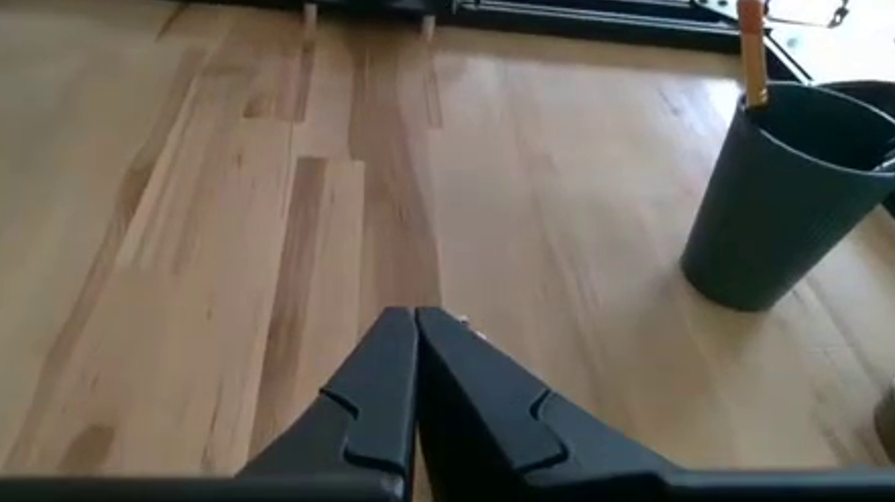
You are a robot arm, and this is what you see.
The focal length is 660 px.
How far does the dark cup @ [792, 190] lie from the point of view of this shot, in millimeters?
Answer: 305 millimeters
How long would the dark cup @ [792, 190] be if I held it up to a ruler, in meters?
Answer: 0.119 meters
